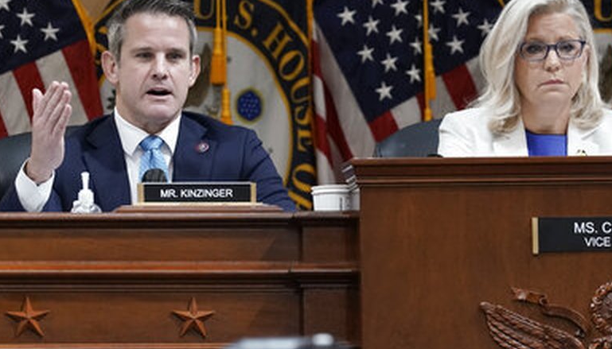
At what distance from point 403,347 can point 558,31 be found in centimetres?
256

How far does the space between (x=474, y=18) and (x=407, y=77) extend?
405mm

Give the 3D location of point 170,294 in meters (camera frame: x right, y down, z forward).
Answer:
(-0.30, 0.27, 6.07)

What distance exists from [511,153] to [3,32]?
4037mm

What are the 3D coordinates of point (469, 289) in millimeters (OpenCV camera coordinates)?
(353, 248, 5797)

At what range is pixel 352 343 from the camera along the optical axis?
19.5ft

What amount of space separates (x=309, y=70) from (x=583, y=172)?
19.8 feet

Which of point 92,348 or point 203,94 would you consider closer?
point 92,348

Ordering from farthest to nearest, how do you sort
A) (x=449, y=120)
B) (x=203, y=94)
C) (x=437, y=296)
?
1. (x=203, y=94)
2. (x=449, y=120)
3. (x=437, y=296)

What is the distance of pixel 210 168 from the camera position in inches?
329

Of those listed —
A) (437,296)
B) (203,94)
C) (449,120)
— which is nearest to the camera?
(437,296)

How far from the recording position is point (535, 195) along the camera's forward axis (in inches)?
231

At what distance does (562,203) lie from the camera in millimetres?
5867

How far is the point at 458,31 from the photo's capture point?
39.1ft

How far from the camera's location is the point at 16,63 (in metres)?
11.7

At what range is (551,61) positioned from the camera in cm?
810

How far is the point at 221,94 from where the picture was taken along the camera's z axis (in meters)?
11.7

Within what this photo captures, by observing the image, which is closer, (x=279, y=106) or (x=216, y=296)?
(x=216, y=296)

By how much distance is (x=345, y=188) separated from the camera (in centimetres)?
639

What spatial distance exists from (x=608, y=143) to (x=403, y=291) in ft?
7.96

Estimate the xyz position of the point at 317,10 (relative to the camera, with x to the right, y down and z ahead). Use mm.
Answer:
(49, -725, 11926)

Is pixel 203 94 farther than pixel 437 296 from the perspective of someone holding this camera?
Yes

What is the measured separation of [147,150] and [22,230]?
2.18 metres
